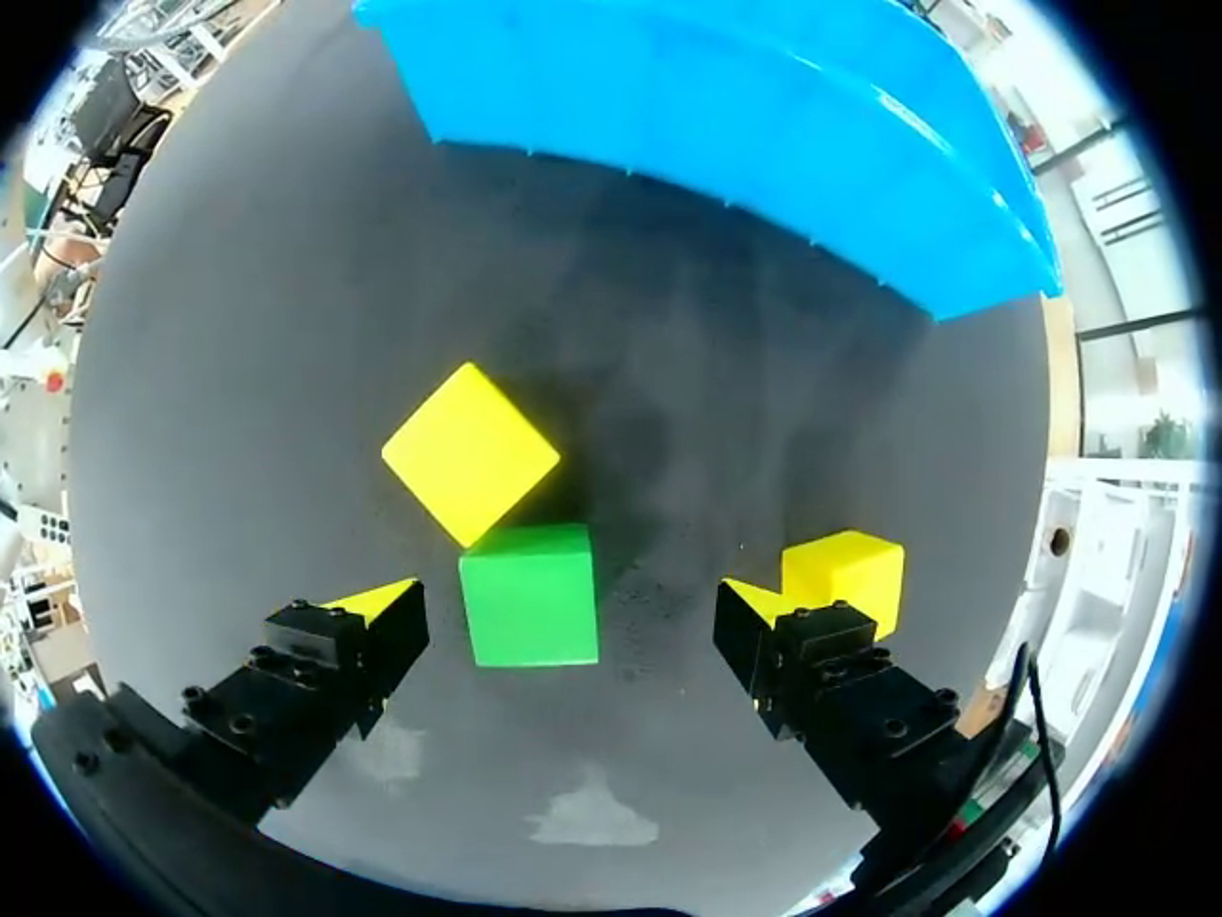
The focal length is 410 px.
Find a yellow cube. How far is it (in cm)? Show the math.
Location: (470, 451)
Edge pixels: (421, 405), (515, 504)
Size in pixels = √((515 - 421)² + (504 - 405)²) = 137 px
Actual size ≈ 2.9 cm
Depth = focal length × actual size / size in pixels = 410 × 2.9 / 137 = 8.7 cm
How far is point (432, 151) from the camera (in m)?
0.110
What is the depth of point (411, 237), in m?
0.110
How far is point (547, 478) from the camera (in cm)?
11.0
